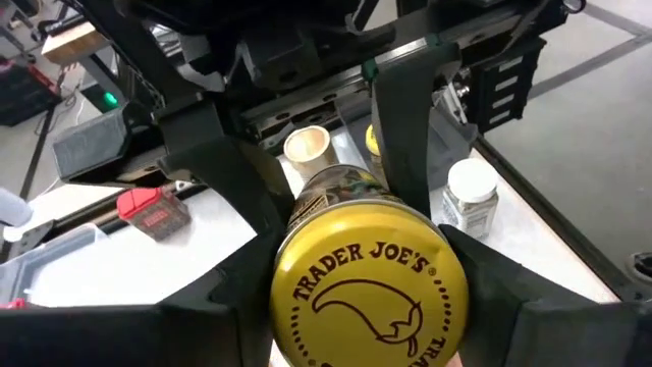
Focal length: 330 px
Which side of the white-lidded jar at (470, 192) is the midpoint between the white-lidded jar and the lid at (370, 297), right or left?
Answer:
left
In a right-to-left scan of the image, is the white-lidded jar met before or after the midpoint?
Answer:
before
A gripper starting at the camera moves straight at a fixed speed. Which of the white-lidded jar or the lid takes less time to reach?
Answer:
the lid
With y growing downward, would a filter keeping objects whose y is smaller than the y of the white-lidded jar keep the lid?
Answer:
no
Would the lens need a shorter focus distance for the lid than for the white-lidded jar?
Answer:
yes
